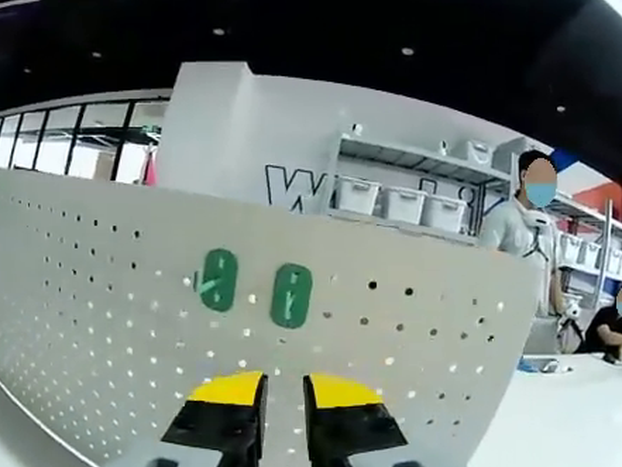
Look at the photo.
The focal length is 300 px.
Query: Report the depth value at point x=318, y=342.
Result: 7.7 in
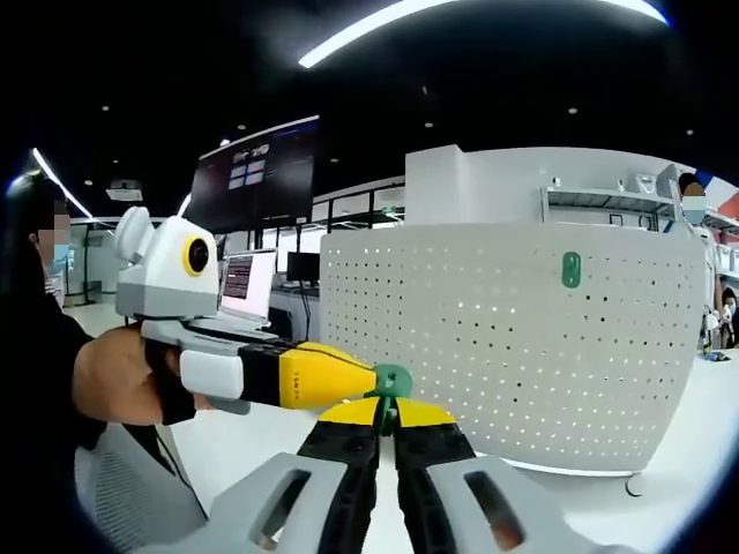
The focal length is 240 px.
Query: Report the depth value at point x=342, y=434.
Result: 2.7 in
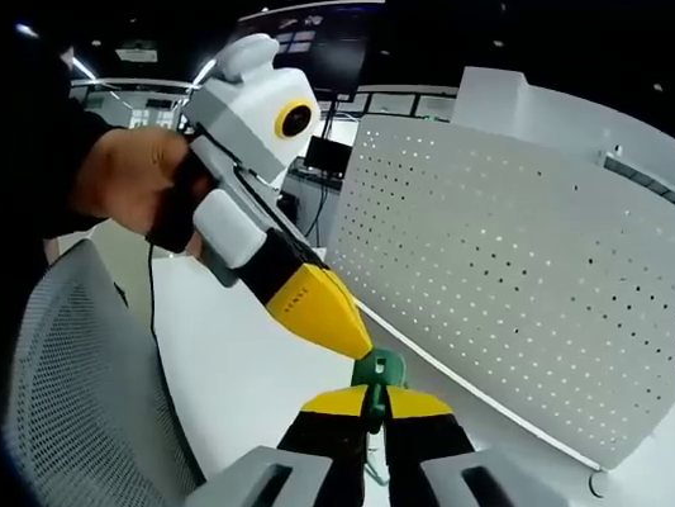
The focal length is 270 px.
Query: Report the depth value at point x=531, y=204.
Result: 10.7 in
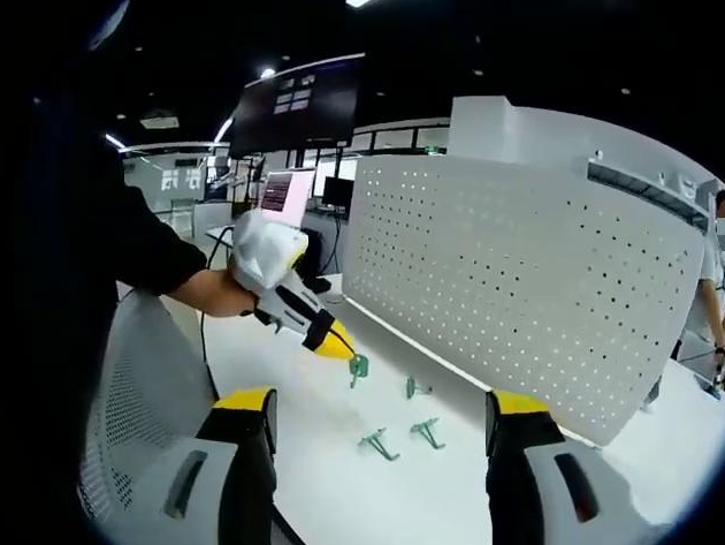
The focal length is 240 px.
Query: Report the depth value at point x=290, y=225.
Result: 33.7 in
